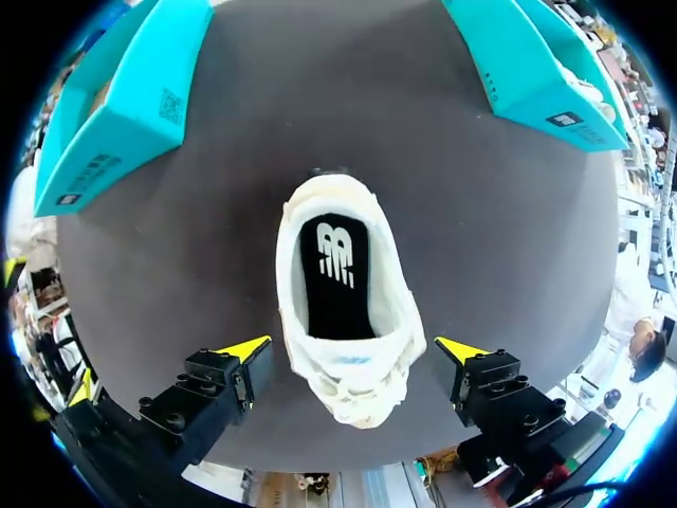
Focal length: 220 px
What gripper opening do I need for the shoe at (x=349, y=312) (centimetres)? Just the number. 9.1
